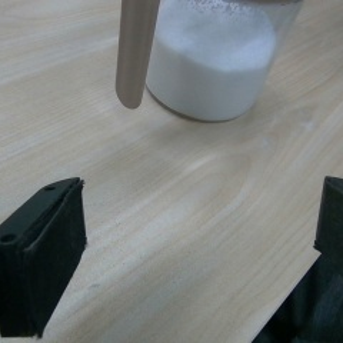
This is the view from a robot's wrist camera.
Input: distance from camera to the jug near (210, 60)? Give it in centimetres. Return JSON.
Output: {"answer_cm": 16}
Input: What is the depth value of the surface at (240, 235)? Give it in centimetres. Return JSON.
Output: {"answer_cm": 15}
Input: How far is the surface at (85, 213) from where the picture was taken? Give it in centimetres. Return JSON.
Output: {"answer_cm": 15}
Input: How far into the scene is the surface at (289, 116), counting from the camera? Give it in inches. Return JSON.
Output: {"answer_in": 8}
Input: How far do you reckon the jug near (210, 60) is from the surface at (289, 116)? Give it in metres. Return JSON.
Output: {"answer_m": 0.08}
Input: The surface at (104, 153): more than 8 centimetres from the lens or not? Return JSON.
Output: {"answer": true}
